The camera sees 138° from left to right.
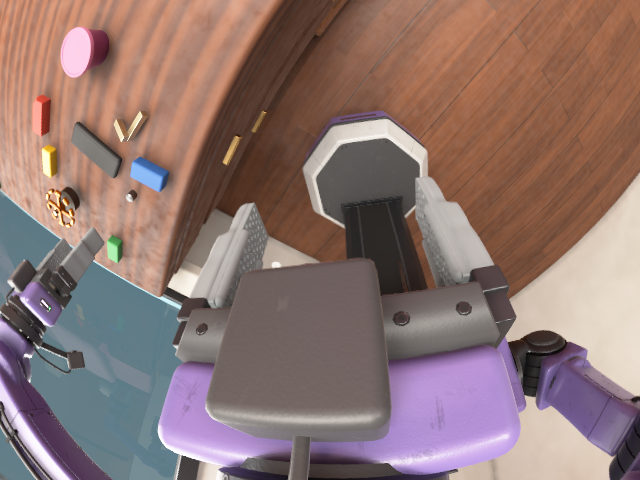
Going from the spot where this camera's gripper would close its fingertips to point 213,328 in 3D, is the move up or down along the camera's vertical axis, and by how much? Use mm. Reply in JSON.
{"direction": "down", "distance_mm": 47}

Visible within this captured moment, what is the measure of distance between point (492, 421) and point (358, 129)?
94.3 centimetres

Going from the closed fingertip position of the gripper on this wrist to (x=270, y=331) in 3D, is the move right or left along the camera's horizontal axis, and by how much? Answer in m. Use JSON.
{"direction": "left", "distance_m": 0.019}

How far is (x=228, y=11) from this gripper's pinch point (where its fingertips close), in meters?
0.369

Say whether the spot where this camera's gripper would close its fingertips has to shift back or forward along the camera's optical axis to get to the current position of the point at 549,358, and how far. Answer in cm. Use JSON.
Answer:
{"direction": "forward", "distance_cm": 10.5}

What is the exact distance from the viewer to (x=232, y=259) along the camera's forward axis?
0.388 feet

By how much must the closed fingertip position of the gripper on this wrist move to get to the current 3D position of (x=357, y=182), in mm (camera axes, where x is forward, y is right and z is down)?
(814, 131, -197)

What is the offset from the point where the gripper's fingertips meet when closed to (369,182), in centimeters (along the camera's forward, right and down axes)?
(81.1, 17.6, -19.7)

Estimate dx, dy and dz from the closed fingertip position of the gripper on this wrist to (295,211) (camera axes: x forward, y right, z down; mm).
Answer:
(1214, -138, -130)

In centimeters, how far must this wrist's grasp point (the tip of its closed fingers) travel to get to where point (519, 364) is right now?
37.8

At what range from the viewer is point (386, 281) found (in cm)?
70.8

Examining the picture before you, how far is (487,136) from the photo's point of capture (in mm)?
1023

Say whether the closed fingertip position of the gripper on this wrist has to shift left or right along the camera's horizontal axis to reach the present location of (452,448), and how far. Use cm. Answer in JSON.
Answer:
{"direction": "right", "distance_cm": 1.7}

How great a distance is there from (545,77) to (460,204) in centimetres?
84.7

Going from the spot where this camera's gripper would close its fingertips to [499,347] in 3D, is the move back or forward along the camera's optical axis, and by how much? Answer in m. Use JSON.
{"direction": "forward", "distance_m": 0.158}

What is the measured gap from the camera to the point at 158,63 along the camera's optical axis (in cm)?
31.6

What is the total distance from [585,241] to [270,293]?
7.915 ft

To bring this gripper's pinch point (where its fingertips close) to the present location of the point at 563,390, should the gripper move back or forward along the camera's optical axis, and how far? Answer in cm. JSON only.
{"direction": "forward", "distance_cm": 5.0}

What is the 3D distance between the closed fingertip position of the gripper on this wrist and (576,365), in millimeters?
403

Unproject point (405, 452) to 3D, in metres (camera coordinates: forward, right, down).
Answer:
(0.039, 0.017, 0.043)
